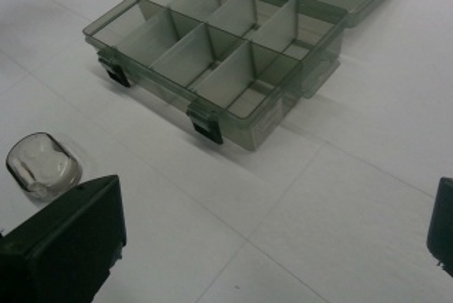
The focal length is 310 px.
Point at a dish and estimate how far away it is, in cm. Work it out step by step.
Pixel: (44, 167)
Endpoints: (23, 187), (63, 147)
Size in the image = sqrt((63 - 23)^2 + (187 - 147)^2) = 57 px
Physical size ≈ 4.0 cm
Depth = focal length * physical size / size in the image = 310 * 4.0 / 57 = 21.8 cm
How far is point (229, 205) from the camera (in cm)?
21.3
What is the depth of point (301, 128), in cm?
23.7
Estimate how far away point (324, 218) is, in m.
0.199
